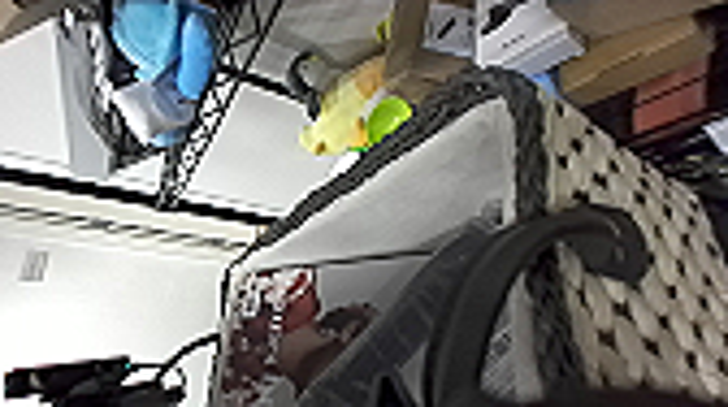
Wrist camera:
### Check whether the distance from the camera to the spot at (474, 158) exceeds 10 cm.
Yes.

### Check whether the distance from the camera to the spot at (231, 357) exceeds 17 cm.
Yes.

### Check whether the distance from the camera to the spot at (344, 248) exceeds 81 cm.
No.

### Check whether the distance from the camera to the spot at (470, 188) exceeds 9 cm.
Yes.

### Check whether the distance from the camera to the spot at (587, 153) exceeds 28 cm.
No.

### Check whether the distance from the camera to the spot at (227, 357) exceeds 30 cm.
Yes.

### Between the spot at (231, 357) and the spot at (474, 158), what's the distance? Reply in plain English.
In the real scene, the spot at (231, 357) and the spot at (474, 158) are separated by 32.4 cm, point to point.

